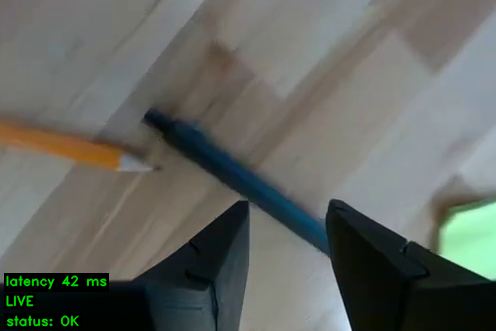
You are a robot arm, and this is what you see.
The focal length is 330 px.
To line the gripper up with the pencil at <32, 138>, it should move nine centimetres to the left and two centimetres up.
